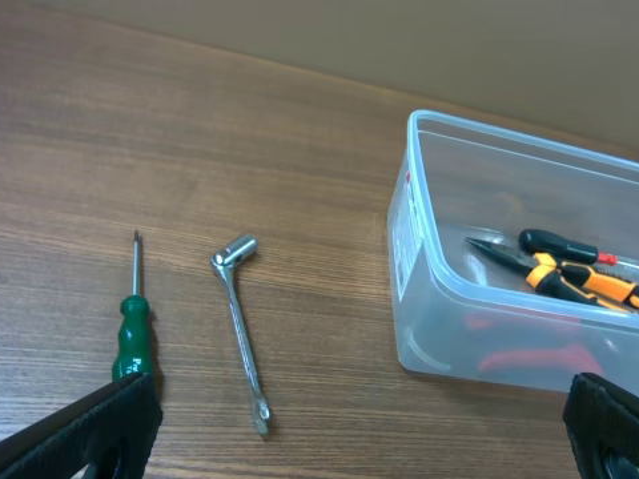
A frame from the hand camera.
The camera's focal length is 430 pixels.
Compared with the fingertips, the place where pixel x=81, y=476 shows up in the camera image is lower.
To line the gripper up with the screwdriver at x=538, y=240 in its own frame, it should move 15.5 centimeters to the right and 9.8 centimeters down.
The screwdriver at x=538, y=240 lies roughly 33.3 centimeters from the fingertips.
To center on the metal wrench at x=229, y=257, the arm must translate left.
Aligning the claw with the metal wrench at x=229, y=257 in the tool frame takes 9.2 centimeters to the left and 6.8 centimeters down.
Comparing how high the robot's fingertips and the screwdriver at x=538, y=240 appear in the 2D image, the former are lower.
